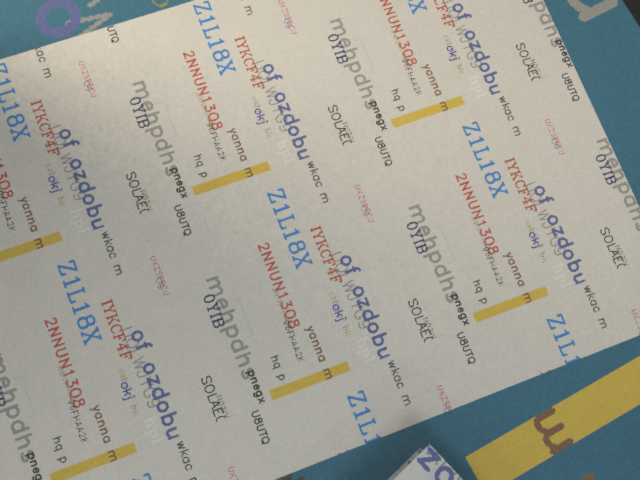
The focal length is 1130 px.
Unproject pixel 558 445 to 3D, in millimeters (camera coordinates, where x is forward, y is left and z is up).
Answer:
(473, -100, -86)

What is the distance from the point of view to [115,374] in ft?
1.510

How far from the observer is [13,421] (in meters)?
0.451

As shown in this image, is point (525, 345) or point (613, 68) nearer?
point (525, 345)

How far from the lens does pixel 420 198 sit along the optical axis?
19.45 inches

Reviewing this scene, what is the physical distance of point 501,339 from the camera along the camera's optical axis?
482mm

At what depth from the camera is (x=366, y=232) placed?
0.487 metres

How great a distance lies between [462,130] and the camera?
50.4cm

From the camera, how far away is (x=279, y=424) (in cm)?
46.2

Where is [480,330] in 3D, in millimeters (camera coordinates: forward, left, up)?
(482, -69, -39)

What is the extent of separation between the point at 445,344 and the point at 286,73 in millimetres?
139

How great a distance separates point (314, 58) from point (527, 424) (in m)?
0.185

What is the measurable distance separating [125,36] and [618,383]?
26.3cm

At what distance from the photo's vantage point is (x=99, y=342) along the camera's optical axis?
0.463 metres

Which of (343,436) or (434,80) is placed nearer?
(343,436)

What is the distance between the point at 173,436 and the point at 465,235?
0.498ft

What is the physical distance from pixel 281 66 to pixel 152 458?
0.180 m

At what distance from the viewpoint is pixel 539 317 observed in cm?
48.6

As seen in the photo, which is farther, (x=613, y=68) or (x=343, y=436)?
(x=613, y=68)

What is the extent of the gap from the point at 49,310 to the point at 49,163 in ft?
0.209

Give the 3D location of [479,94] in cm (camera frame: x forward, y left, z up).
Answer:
(51.0, -7.2, 6.6)
